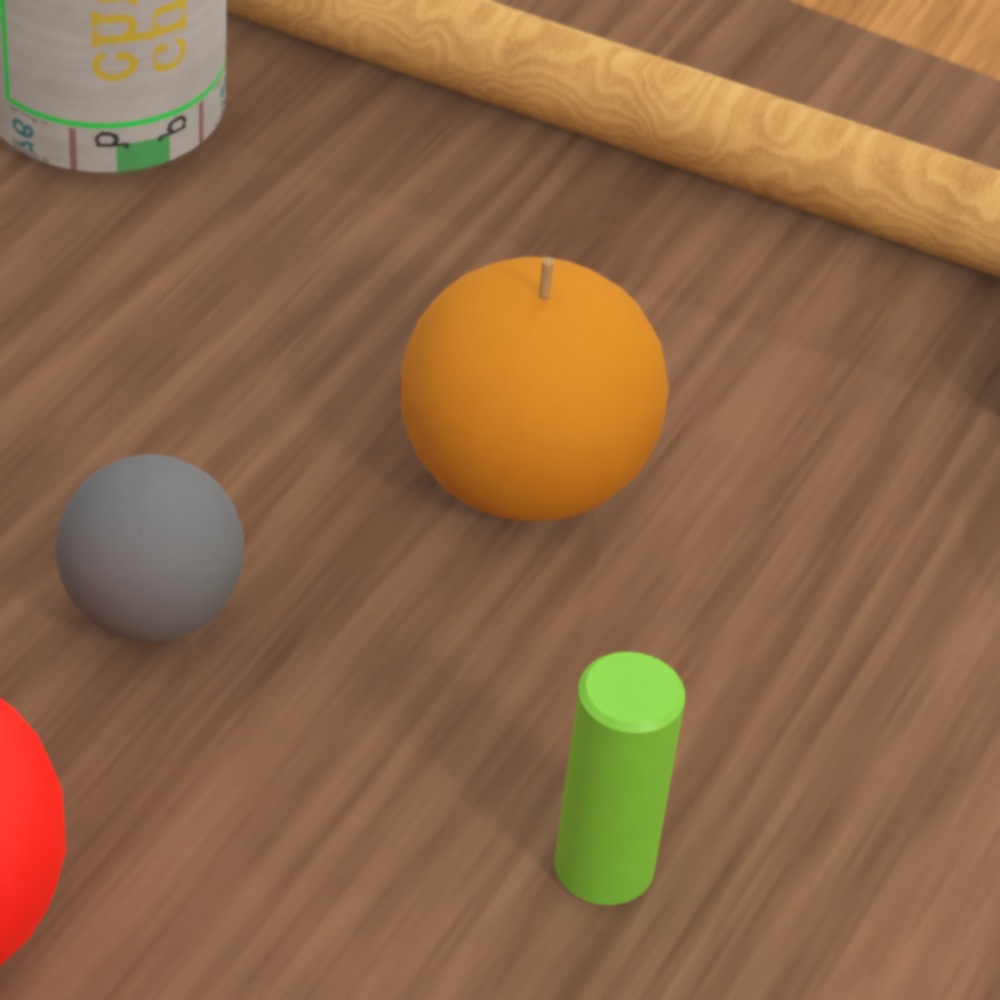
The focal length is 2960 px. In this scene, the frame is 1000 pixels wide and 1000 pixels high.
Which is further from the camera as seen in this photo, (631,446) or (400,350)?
(400,350)

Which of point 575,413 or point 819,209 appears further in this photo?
point 819,209

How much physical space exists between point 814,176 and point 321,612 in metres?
0.182

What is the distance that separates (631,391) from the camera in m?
0.639

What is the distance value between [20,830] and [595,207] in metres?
0.273

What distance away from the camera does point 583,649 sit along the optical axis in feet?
2.112

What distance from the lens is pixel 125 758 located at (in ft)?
2.011

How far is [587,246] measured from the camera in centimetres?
73.9

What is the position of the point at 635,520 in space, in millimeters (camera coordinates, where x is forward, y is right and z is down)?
(673, 31, 5)

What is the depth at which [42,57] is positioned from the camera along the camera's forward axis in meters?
0.714

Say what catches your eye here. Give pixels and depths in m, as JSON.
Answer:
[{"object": "cylinder", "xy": [618, 776], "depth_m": 0.565}]

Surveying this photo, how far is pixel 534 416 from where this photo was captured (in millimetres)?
631

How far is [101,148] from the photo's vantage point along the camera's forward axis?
0.731 meters

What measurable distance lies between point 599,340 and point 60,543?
123 millimetres

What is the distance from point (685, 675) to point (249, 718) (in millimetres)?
95

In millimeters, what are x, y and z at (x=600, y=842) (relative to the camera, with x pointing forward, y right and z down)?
(580, 20, 67)

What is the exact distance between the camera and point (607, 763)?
0.564 m

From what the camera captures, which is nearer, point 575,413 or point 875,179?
point 575,413
